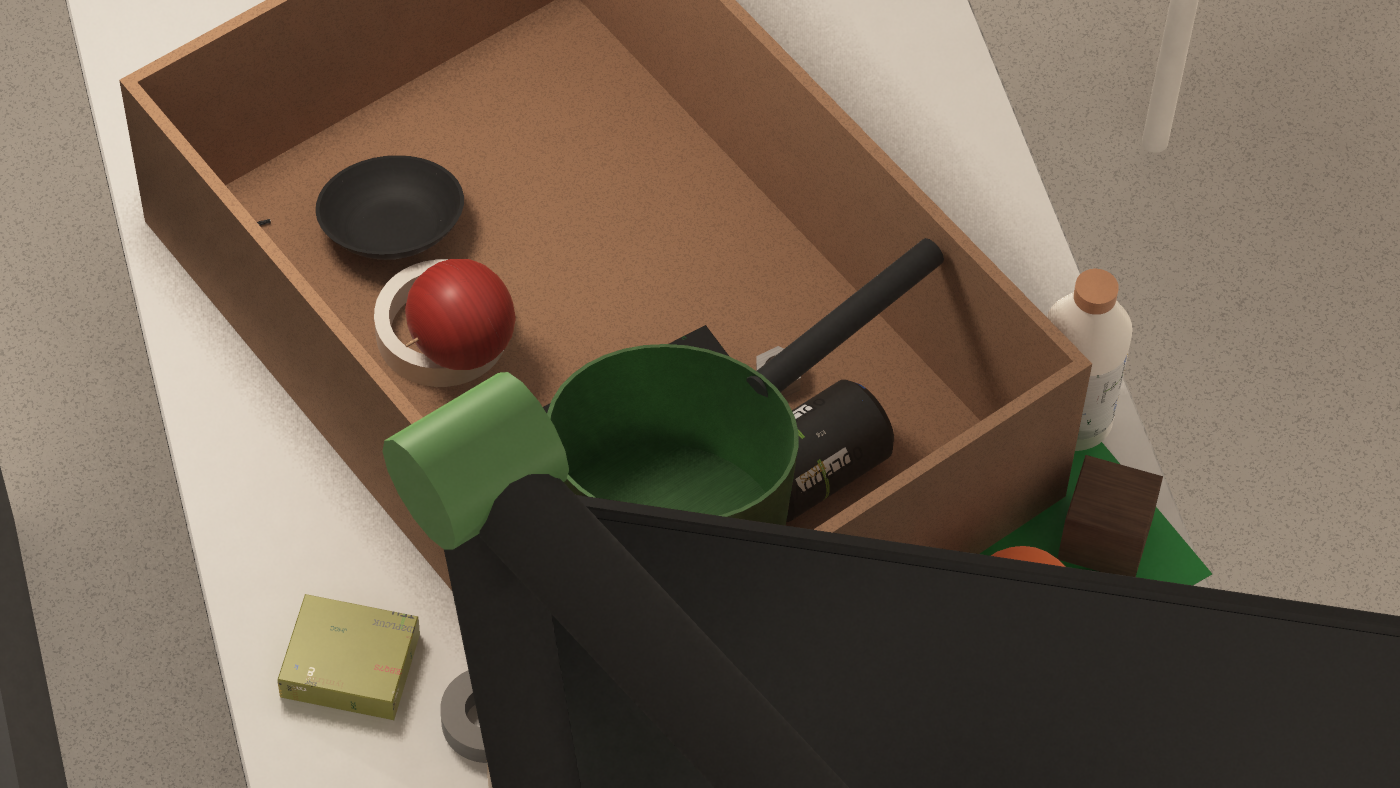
The z-distance from the camera to the box seen at (349, 657) is 8.0 feet.
In this photo, of point (1317, 602) and point (378, 372), the more distant one is point (1317, 602).
The estimated distance from the bowl seen at (390, 206) to the box seen at (349, 657) is 1.3 feet.
Measured in 3D, the distance from point (1317, 602) to the cube seen at (1109, 517) is 3.5 feet.
The bowl seen at (390, 206) appears at a camera distance of 8.8 feet.
The depth of the cube seen at (1109, 517) is 8.2 feet.
The camera sees point (1348, 454) at a depth of 11.8 feet.
Looking through the camera, point (269, 344) is about 8.4 feet away.
